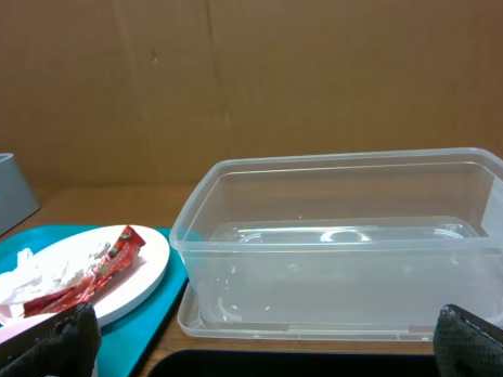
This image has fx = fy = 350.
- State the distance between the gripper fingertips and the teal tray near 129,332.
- 29.4cm
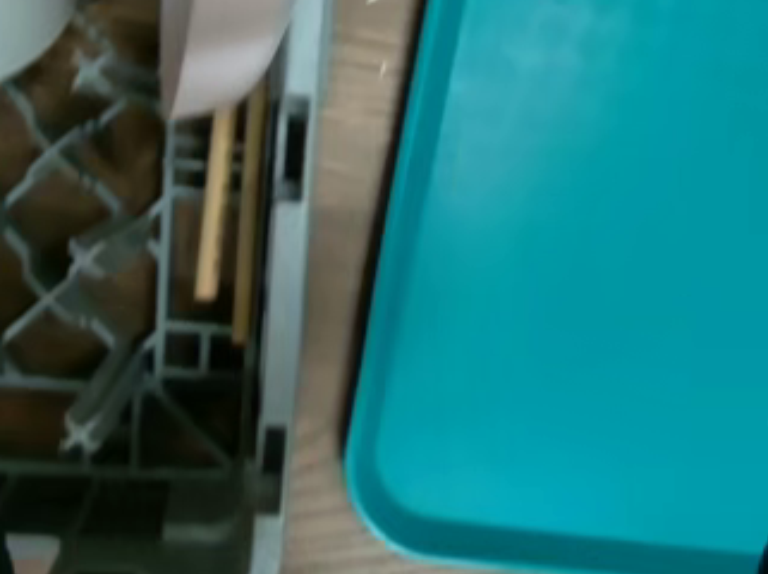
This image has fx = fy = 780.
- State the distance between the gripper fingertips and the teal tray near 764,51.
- 31.5cm
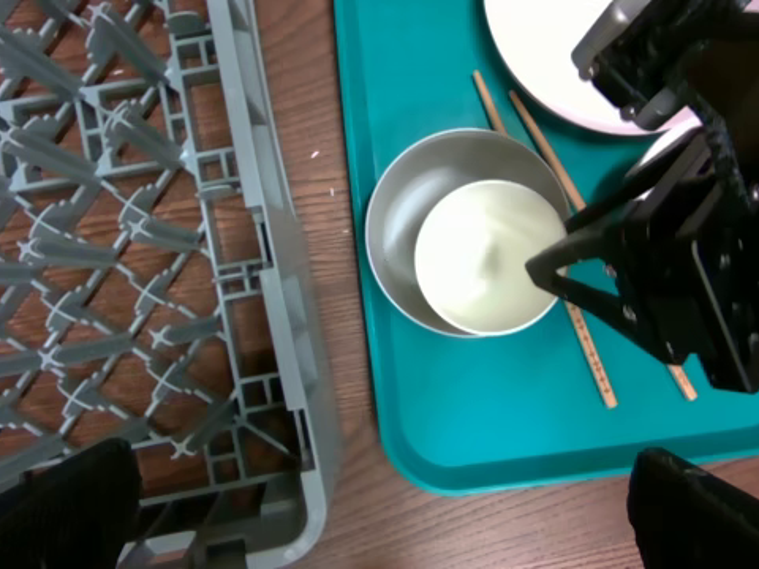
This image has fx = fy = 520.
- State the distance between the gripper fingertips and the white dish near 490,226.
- 18.1cm
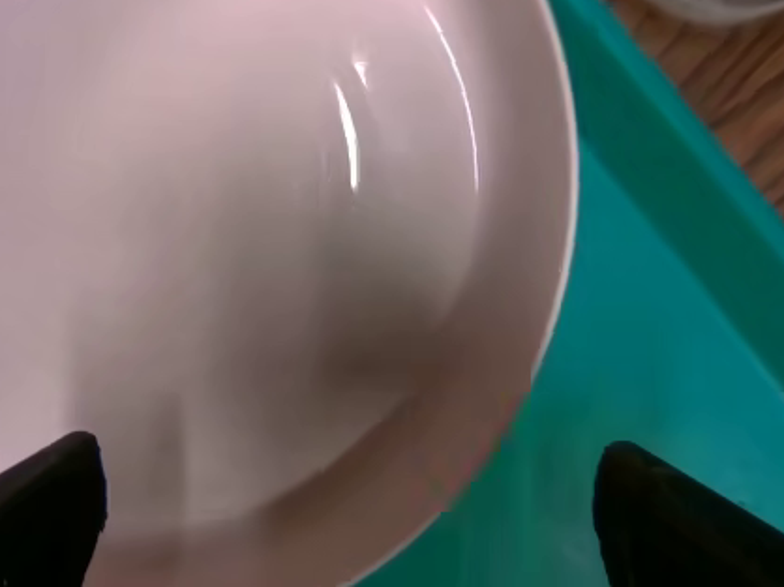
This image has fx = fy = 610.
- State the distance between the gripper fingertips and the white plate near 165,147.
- 8.9cm
